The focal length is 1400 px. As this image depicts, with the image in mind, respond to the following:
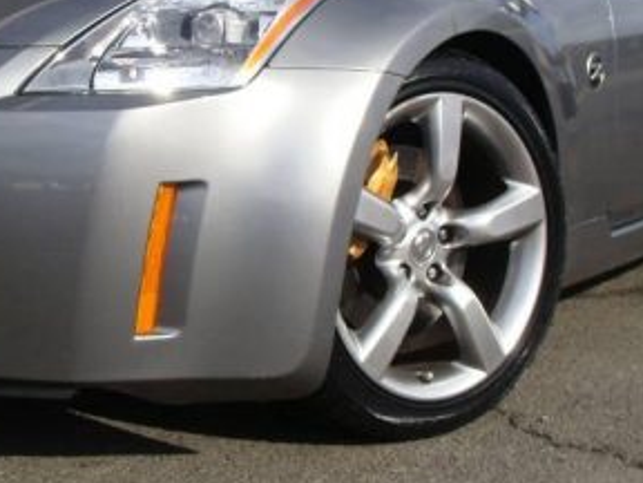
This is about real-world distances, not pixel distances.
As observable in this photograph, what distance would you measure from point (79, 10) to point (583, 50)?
1237 mm

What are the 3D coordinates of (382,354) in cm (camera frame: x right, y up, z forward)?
(11, -21, 261)

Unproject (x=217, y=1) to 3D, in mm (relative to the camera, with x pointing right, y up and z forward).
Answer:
(-184, 426, 2462)

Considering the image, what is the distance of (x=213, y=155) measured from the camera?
229 centimetres

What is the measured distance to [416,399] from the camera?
8.82 ft

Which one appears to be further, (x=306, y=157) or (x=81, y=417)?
(x=81, y=417)

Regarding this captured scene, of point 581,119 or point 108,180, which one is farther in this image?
point 581,119

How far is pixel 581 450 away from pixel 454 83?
2.43 feet

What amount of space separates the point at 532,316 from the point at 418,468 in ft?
1.61

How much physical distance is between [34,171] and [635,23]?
1716mm

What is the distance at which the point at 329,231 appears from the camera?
2.36 m

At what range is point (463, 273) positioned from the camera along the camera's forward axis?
9.83 feet

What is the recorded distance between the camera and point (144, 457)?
8.58ft

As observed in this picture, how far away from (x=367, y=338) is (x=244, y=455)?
12.6 inches

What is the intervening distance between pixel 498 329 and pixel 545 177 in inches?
13.0

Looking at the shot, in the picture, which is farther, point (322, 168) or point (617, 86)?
point (617, 86)

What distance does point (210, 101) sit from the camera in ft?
7.55

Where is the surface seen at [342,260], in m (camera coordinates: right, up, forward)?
(0.04, -0.03, 2.41)

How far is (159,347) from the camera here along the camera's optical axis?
2322mm

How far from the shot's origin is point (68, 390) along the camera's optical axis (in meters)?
2.32

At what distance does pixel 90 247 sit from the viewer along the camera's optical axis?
2.26 metres
